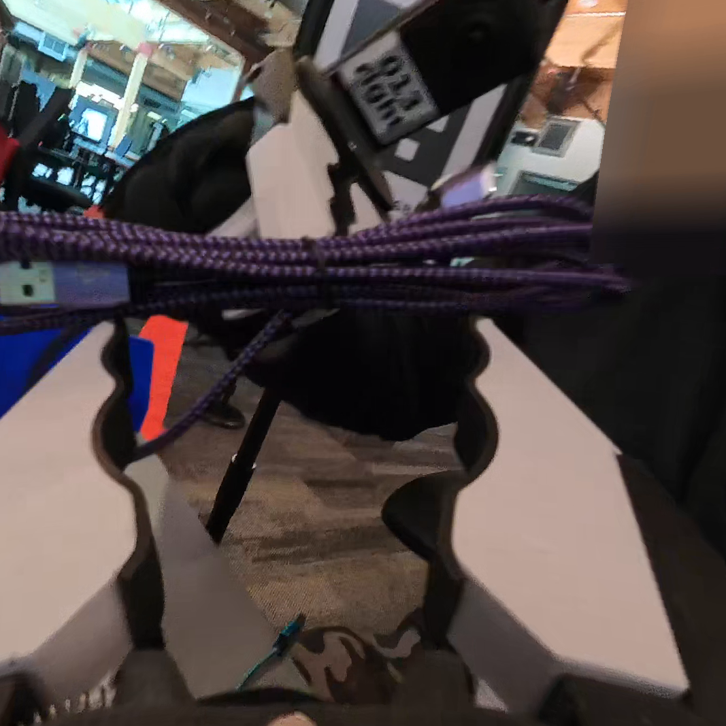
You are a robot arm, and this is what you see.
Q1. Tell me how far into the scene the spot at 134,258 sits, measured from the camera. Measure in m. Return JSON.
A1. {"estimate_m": 0.112}

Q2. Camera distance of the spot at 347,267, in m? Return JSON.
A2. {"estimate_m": 0.121}

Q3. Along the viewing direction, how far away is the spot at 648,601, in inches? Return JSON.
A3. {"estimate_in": 2.8}

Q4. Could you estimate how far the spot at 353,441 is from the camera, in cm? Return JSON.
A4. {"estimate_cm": 286.1}

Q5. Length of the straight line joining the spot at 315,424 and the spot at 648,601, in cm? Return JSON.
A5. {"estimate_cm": 281.0}

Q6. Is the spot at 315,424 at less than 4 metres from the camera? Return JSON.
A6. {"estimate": true}

